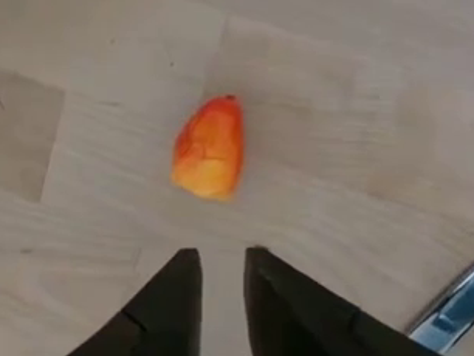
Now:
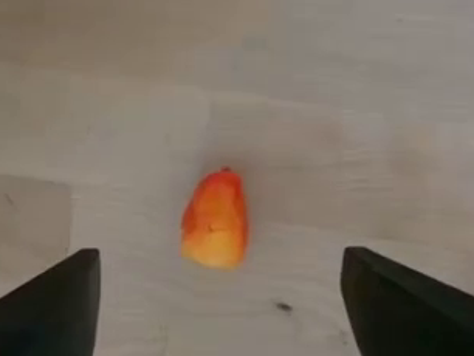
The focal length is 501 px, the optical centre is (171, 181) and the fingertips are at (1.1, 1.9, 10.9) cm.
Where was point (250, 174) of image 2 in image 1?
[252, 107]
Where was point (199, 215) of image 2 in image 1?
[194, 141]
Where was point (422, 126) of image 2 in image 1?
[438, 87]
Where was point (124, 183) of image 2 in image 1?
[120, 97]
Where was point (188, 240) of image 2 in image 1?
[179, 165]
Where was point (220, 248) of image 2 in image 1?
[211, 178]
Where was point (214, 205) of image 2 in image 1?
[211, 132]
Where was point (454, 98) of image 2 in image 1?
out of view
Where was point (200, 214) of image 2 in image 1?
[195, 140]
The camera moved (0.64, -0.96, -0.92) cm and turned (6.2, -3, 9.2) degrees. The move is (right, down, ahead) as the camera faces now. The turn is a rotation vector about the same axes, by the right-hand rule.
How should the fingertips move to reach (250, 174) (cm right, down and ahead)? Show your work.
Same point in image 1: (252, 107)
Lens distortion: small
Corrected for the turn = (252, 107) rotated by (-6.2, 3, -9.2) degrees = (269, 147)
Disparity in y = 147 − 174 = -27 px
Pixels from centre = 147 − 181 = -34 px
Depth = (focal length × move down − pixels from centre × move ahead) ÷ disparity = (501 × (-0.96) − (-34) × (-0.92)) ÷ (-27) = (-480.96 − 31.28) ÷ (-27) = -512.24 ÷ (-27) = 19.0 cm
Right of the camera = (x − centre x) × depth ÷ focal length = (250 − 171) × 19.0 ÷ 501 = 3.0 cm
Down from the camera = (y − centre y) × depth ÷ focal length = (174 − 181) × 19.0 ÷ 501 = -0.3 cm
Offset = (right, down, depth) − fingertips = (3.0, -0.3, 19.0) − (1.1, 1.9, 10.9) = (1.9, -2.2, 8.1) cm
Between the fingers? no
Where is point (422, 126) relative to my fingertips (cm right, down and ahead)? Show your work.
Same point in image 1: (438, 87)
Lens distortion: small
Corrected for the turn = (438, 87) rotated by (-6.2, 3, -9.2) degrees = (453, 96)
Disparity in x = 453 − 422 = 31 px
Pixels from centre = 453 − 171 = 282 px
Depth = (focal length × move right − pixels from centre × move ahead) ÷ disparity = (501 × 0.64 − 282 × (-0.92)) ÷ 31 = (320.64 − (-259.44)) ÷ 31 = 580.08 ÷ 31 = 18.7 cm
Right of the camera = (x − centre x) × depth ÷ focal length = (422 − 171) × 18.7 ÷ 501 = 9.4 cm
Down from the camera = (y − centre y) × depth ÷ focal length = (126 − 181) × 18.7 ÷ 501 = -2.1 cm
Offset = (right, down, depth) − fingertips = (9.4, -2.1, 18.7) − (1.1, 1.9, 10.9) = (8.3, -4.0, 7.8) cm
Between the fingers? no
